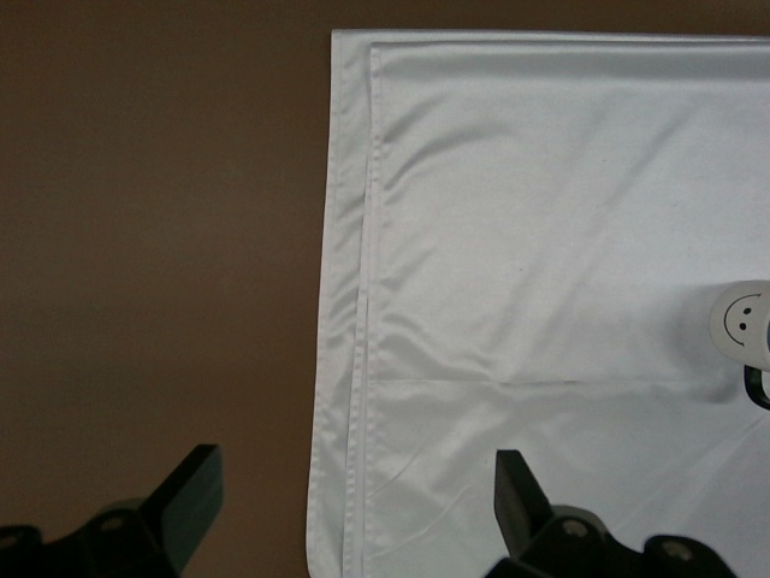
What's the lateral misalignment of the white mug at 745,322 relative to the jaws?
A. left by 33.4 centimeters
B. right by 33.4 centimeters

B

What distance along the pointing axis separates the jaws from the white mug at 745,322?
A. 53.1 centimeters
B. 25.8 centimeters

B

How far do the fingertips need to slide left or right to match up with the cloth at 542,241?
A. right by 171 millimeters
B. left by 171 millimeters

A

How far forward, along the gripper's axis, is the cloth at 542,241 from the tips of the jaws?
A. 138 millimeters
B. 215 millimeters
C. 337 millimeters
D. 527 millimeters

C

